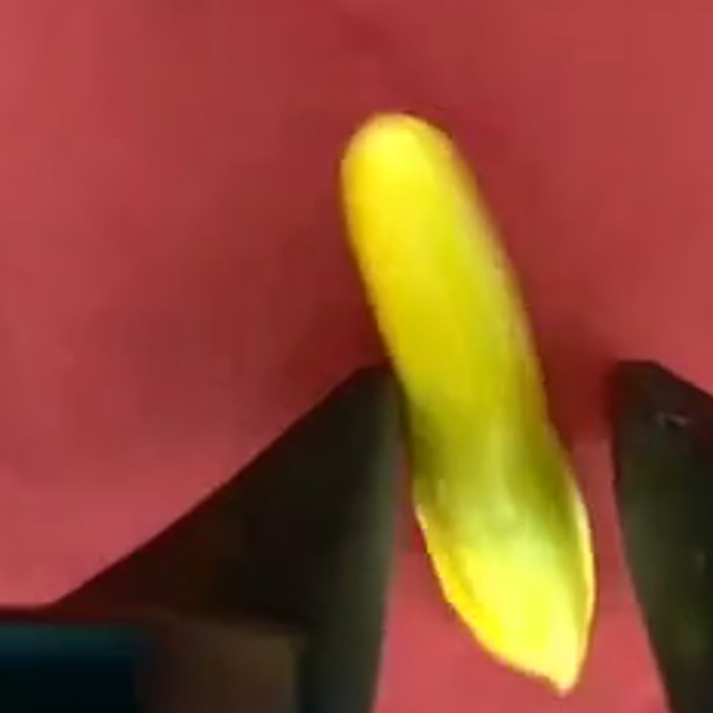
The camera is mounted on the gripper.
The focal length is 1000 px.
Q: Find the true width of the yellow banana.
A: 1.4 centimetres
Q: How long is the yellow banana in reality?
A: 6.2 centimetres
